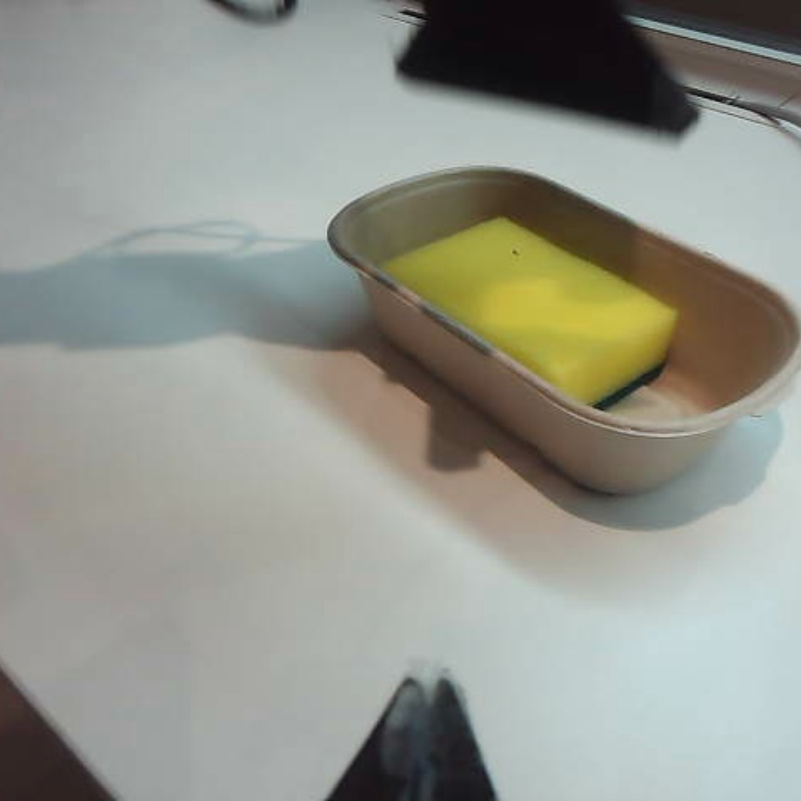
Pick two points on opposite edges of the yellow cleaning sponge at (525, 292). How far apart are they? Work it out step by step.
Physical size ≈ 10.9 cm
Edges: (440, 240), (650, 370)
Size in the image = √((650 - 440)² + (370 - 240)²) = 247 px
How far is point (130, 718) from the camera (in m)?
0.198
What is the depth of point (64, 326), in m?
0.325
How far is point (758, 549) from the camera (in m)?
0.251
